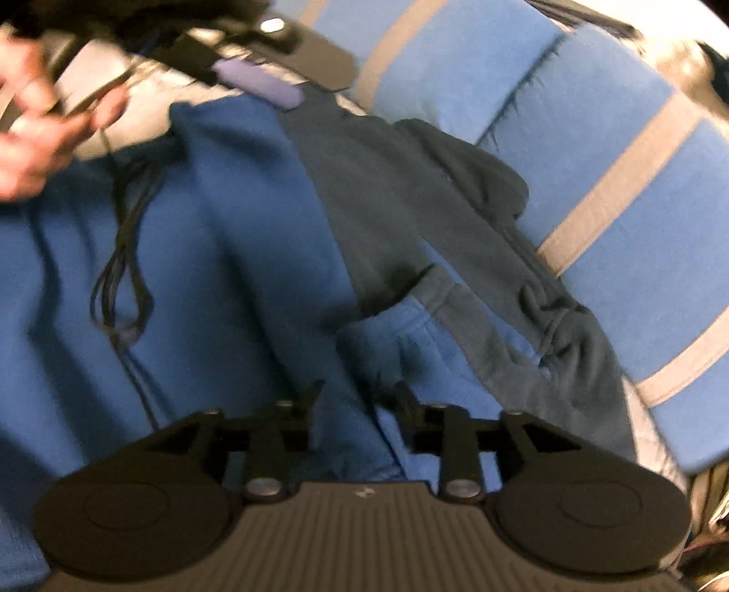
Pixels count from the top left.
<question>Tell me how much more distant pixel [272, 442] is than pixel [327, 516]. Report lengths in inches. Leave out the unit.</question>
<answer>0.9</answer>
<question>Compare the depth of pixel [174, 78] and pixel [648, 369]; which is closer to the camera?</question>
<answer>pixel [648, 369]</answer>
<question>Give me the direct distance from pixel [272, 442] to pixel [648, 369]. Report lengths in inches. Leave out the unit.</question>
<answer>17.3</answer>
